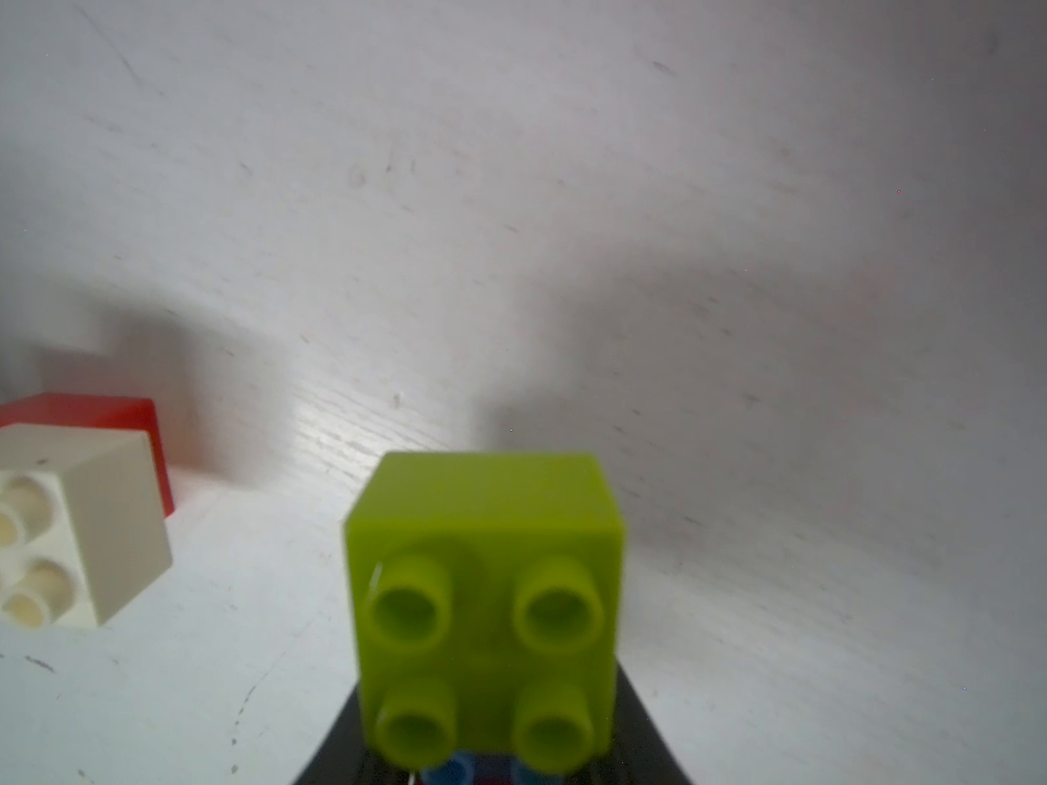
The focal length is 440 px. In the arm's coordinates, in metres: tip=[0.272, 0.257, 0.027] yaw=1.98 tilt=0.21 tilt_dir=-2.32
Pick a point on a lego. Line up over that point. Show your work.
Lego: pixel (29, 508)
Spot straight below the gripper: (492, 574)
Offset right in the image: about -0.080 m
Offset up in the image: about 0.034 m
Image right, in the arm's axes = (cos(yaw), sin(yaw)) = (cos(1.98), sin(1.98)) = (-0.398, 0.917)
Image up, in the arm's axes = (-sin(yaw), cos(yaw)) = (-0.917, -0.398)
Move = offset right * image right + offset up * image up = -0.080 * (-0.398, 0.917) + 0.034 * (-0.917, -0.398) = (0.001, -0.087) m
Goal = tip + move = (0.272, 0.257) + (0.001, -0.087) = (0.273, 0.170) m
Distance to move = sqrt(0.001^2 + (-0.087)^2) = 0.087 m
Lined up before the move (within 0.02 m)? 0.087 >= 0.02, so no
